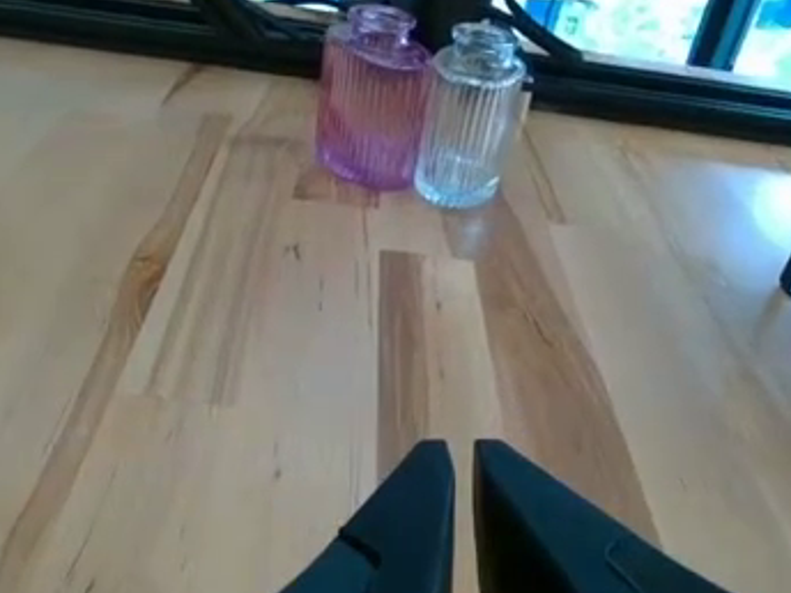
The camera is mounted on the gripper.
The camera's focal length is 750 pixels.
In this image, the depth of the pink vase near (375,86) is roughly 37.0 cm.
Judging from the image, the pink vase near (375,86) is about 8.8 cm long.
Measured across, the pink vase near (375,86) comes to 5.4 cm.
